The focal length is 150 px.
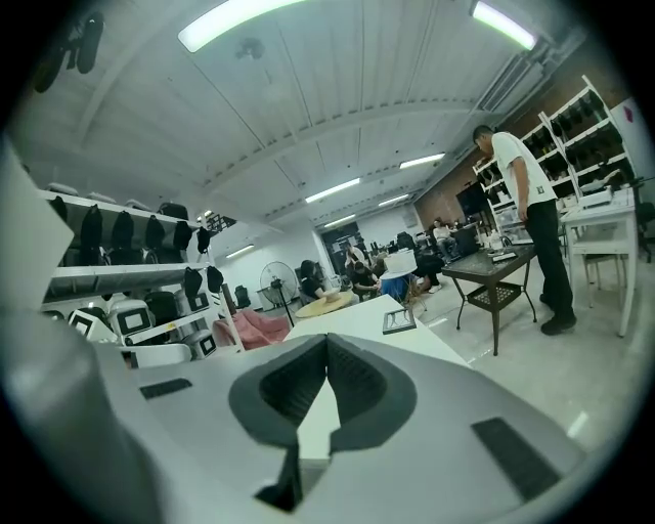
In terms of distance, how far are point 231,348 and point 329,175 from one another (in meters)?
3.450

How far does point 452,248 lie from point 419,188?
7.680 ft

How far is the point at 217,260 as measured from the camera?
5.175 meters

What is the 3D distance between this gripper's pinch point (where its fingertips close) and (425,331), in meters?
0.439

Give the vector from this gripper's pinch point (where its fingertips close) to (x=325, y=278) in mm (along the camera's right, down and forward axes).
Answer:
(-47, 506, 4759)

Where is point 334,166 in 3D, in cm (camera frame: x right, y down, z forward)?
(13.2, -192.9, 284.8)

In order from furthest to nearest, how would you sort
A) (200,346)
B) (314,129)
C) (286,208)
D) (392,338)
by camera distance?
(286,208) > (314,129) > (200,346) > (392,338)

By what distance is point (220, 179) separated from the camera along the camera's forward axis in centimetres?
190.6

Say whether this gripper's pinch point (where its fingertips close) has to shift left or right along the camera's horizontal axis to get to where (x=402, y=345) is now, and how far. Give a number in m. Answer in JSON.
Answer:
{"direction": "right", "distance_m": 0.218}

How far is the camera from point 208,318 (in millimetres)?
1453

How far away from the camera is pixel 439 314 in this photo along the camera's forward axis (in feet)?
5.236

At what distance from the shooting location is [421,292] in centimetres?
240.8

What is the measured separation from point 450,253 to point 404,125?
136.42 inches

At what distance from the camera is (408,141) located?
8.346 ft

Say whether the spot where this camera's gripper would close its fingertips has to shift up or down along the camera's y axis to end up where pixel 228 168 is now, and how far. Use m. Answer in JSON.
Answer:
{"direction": "up", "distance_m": 1.447}

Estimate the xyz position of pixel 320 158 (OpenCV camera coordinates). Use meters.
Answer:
(-0.123, -1.862, 2.486)

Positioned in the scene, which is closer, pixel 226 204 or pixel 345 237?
pixel 226 204

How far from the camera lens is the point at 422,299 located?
87.04 inches

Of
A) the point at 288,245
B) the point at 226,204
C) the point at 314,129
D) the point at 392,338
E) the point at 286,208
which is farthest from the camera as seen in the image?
the point at 288,245

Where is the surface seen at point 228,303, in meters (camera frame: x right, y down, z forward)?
(-2.943, 1.256, 4.068)

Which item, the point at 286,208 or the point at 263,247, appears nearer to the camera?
the point at 286,208

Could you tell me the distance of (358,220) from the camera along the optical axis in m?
5.064

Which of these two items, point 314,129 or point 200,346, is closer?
point 200,346

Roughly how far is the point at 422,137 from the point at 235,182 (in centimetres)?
377.7

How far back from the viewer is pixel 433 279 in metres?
2.272

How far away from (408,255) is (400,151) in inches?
108.48

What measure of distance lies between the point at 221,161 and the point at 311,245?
3.402 metres
